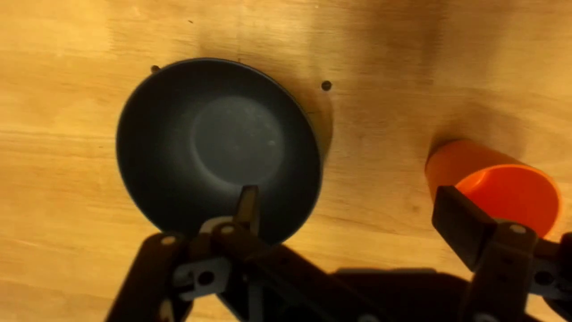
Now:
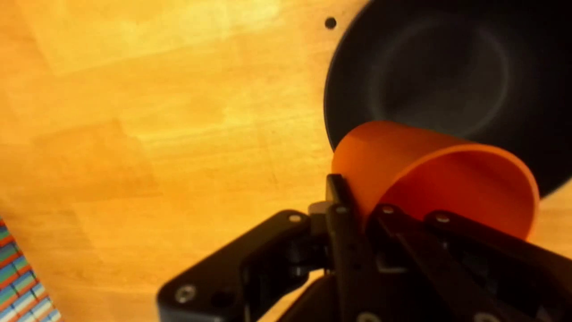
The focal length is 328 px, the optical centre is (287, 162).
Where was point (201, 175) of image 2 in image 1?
[28, 171]
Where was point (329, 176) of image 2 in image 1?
moved
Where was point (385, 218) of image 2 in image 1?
on the gripper
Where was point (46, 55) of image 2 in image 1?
out of view
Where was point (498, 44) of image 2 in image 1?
[274, 122]
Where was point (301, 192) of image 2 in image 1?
[121, 204]
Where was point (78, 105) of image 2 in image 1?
out of view
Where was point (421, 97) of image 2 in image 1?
[220, 147]
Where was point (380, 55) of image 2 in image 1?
[188, 107]
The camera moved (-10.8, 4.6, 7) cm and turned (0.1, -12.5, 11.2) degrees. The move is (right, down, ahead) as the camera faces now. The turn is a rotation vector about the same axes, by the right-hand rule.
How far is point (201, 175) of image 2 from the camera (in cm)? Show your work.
Same point in image 1: (28, 171)
Lens distortion: small
Corrected for the turn = (28, 171) rotated by (-0.1, 12.5, -11.2) degrees = (134, 208)
Parallax in x = 134 - 201 = -67 px
Pixels from centre = 134 - 287 = -153 px
Depth = (focal length * move right - pixels from centre * move ahead) / parallax = (328 * (-10.8) - (-153) * 7) / (-67) = (-3542.4 - (-1071)) / (-67) = -2471.4 / (-67) = 36.9 cm
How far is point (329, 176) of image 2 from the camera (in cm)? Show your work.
Same point in image 1: it moved, so can't triangulate
Estimated depth ~ 16.7 cm
